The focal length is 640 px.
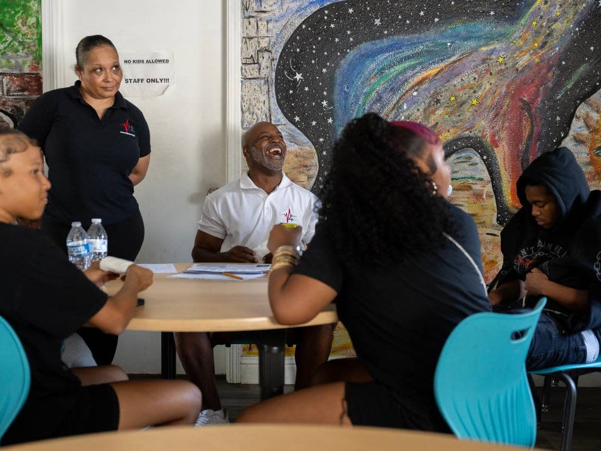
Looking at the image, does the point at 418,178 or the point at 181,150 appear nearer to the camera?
the point at 418,178

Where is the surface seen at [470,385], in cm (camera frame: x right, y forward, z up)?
(39, 147, -37)

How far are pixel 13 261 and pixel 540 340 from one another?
1.82 meters

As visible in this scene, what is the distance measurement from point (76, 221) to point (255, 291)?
1.35 metres

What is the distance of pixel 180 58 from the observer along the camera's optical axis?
3776mm

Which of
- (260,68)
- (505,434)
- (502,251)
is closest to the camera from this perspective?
(505,434)

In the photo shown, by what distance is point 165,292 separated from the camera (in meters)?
2.07

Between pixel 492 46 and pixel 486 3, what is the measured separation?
25 cm

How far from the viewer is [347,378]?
2.00 meters

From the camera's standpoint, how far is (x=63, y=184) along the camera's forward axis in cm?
312

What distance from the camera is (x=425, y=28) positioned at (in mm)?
3758

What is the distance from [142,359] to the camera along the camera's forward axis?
397 cm

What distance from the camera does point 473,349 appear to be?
56.7 inches

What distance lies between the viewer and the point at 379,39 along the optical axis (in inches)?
148

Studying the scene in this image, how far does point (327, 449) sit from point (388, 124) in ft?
3.39

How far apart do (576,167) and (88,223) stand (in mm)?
2203

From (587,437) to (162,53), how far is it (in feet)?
9.98

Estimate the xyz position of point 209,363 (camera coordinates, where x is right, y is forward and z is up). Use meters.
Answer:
(-0.37, 2.58, -0.56)

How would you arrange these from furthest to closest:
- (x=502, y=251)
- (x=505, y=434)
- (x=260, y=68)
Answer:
(x=260, y=68) → (x=502, y=251) → (x=505, y=434)

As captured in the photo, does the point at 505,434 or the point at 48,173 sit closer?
the point at 505,434

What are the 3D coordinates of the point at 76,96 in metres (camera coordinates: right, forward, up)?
(-1.08, 3.08, 0.62)

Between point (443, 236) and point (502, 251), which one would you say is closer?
point (443, 236)

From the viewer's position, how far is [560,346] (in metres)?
2.38
